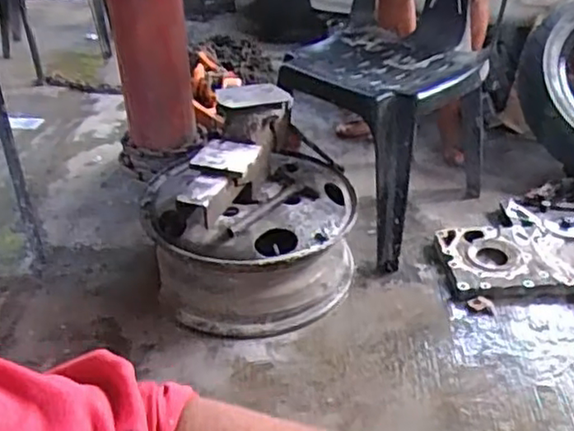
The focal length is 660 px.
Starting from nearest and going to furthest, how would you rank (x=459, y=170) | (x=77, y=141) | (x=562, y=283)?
(x=562, y=283)
(x=459, y=170)
(x=77, y=141)

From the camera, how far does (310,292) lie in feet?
4.195

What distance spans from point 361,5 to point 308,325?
84.7cm

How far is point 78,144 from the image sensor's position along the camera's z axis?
1.979 meters

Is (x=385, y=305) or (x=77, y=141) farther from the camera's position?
(x=77, y=141)

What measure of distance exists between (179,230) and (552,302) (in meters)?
0.745

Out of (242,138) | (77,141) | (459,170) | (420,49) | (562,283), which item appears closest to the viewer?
(242,138)

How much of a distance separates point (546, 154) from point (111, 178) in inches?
47.33

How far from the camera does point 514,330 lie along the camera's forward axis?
1.267 meters

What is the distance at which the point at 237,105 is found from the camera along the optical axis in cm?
120.9

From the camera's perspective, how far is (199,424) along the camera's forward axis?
0.931ft

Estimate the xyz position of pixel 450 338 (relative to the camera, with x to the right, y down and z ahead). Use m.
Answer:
(0.305, 0.230, 1.263)

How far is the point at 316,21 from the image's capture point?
2824mm

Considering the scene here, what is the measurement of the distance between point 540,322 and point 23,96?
219.7 cm

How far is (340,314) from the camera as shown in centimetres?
130.9

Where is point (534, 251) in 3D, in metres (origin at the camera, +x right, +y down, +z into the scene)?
(0.538, 0.078, 1.464)

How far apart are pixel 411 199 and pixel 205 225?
0.699 m

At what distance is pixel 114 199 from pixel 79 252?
189mm

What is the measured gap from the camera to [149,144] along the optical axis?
1688mm

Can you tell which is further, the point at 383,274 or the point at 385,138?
the point at 383,274

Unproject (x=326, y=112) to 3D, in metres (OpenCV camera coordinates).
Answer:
(0.125, -0.330, 2.099)

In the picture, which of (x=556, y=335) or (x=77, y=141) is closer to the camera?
(x=556, y=335)

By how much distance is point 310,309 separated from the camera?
129.1cm
